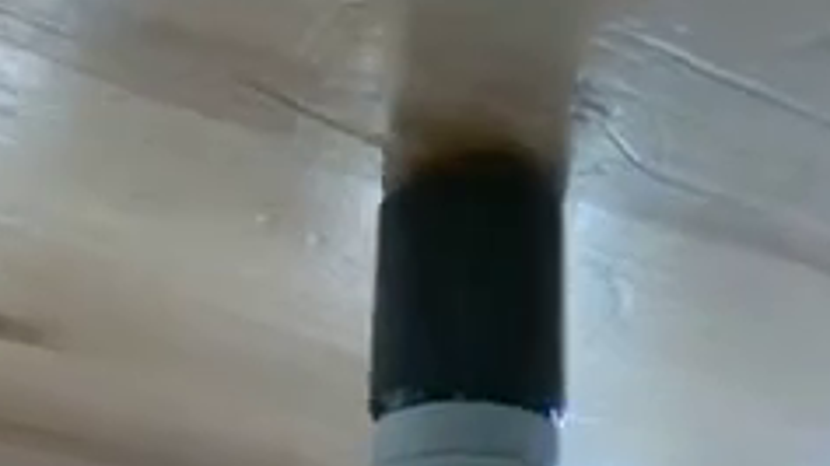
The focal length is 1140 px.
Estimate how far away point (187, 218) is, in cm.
12.0
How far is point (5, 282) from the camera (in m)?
0.137
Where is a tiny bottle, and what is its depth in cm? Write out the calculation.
Pixel: (467, 310)
Edge pixels: (376, 422), (555, 422)
Apparent size = 555 - 376 = 179 px
Real size ≈ 1.6 cm
Distance = focal length · real size / apparent size = 1140 · 1.6 / 179 = 10.2 cm
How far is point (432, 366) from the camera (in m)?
0.101
